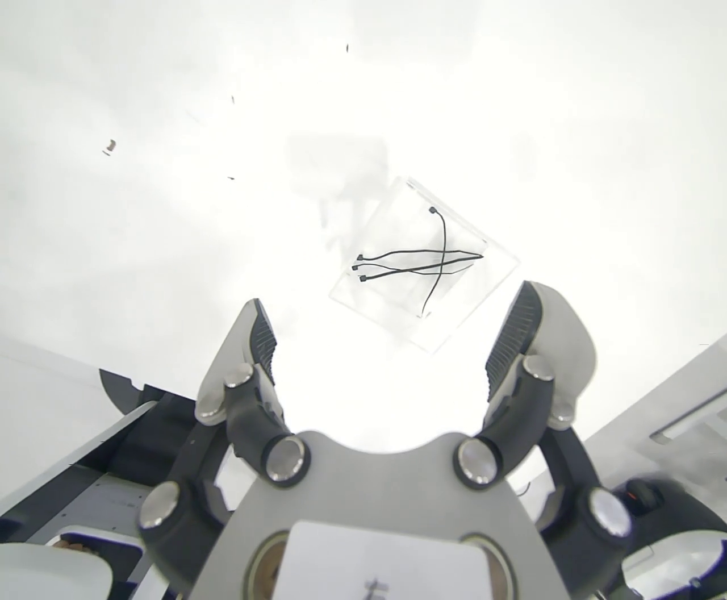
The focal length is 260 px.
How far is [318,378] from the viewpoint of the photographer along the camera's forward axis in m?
0.254

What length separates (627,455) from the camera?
1.349 meters

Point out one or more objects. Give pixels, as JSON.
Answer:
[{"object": "clear tray", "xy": [375, 319]}]

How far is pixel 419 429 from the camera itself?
0.285m

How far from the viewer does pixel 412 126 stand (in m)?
0.165

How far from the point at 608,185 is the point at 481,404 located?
0.229 metres

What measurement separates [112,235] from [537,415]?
0.286 m

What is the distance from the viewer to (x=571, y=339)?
8.3 centimetres

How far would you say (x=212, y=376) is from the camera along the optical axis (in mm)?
86

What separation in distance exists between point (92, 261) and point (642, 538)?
7.482ft

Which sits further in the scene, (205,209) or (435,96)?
(205,209)

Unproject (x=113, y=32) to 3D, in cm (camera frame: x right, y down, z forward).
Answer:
(-15.6, -14.3, 14.3)

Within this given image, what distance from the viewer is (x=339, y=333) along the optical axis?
23.2 centimetres

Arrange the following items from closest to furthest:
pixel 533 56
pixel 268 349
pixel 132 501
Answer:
pixel 268 349, pixel 533 56, pixel 132 501

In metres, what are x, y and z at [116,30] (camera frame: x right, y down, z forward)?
(-0.155, -0.143, 0.143)

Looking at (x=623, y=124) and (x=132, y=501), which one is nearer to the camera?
(x=623, y=124)

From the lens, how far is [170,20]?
0.466 ft

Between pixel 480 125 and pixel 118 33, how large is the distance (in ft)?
0.723
